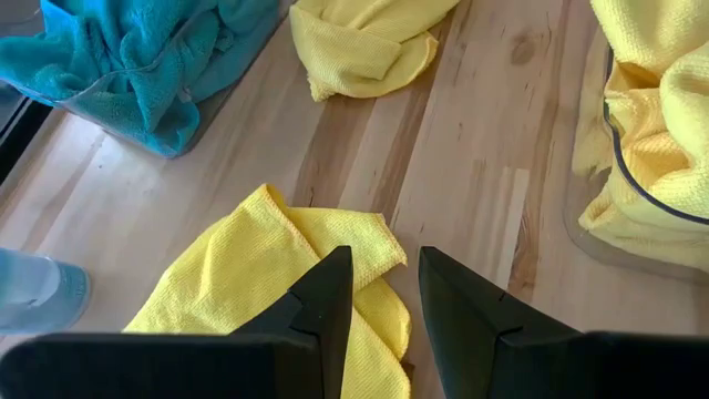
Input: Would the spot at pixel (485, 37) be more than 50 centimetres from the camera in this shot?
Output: no
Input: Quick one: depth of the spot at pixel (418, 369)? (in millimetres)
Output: 227 millimetres
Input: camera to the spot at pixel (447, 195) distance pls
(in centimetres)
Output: 26.6 centimetres
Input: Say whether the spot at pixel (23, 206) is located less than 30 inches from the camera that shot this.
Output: yes
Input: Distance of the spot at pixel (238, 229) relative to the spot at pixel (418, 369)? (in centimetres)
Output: 15.0 centimetres
